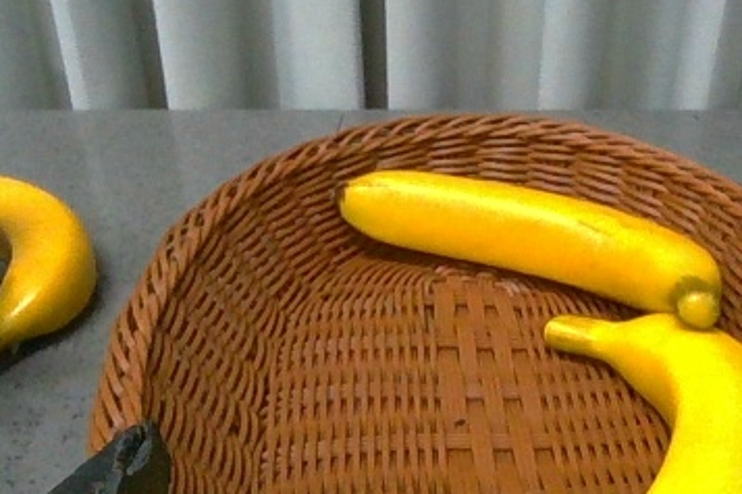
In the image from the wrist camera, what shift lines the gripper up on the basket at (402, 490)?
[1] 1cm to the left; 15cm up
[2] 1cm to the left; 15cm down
2
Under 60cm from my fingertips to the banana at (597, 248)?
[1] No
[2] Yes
2
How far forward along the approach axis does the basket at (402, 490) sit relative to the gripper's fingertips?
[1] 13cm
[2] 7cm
1
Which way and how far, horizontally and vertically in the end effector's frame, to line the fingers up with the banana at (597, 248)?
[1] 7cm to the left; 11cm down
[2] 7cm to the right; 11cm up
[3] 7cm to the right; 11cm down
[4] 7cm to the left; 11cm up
3
